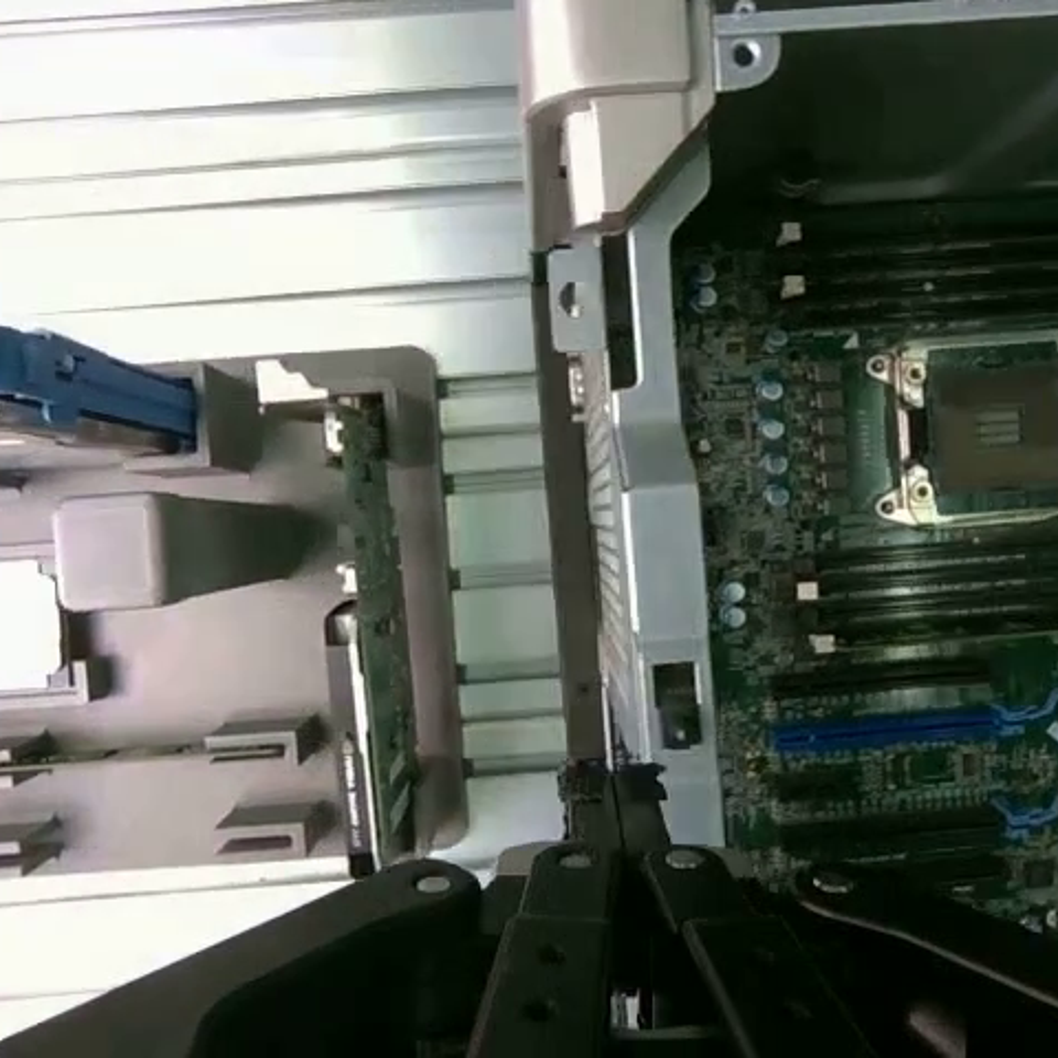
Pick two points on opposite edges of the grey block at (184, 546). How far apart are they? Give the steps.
Actual size ≈ 2.7 cm
Edge pixels: (181, 496), (189, 597)
Apparent size = sqrt((189 - 181)^2 + (597 - 496)^2) = 101 px
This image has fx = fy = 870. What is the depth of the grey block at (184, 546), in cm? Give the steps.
Distance from the camera = focal length * actual size / apparent size = 870 * 2.7 / 101 = 23.3 cm
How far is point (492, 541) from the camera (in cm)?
36.2
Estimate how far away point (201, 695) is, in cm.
35.4
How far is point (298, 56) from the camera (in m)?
0.357
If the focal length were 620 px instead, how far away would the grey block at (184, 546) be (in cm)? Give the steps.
Distance from the camera = focal length * actual size / apparent size = 620 * 2.7 / 101 = 16.6 cm
